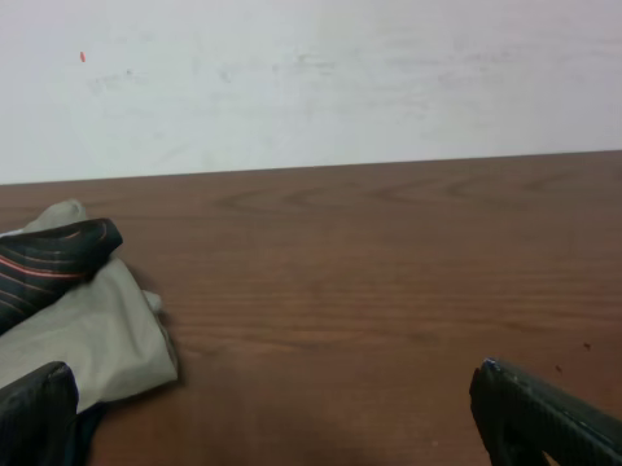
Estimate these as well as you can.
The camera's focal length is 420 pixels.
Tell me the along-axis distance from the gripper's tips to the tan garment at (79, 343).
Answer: Approximately 120 mm
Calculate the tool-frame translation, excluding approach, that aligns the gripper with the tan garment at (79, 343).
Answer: Left by 114 mm and down by 92 mm
